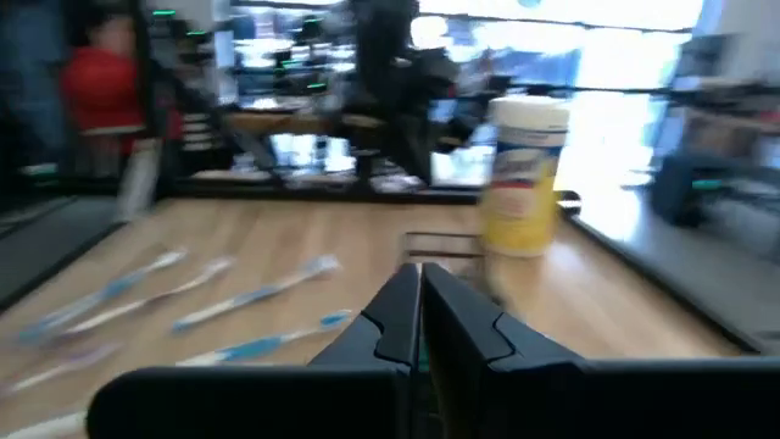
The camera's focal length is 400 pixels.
(1) Need to know: does aligning with the plastic-wrapped toothbrush @ column 323, row 264 require a leftward move of the jaws? Write 1 for yes and 0 for no.
Solution: 1
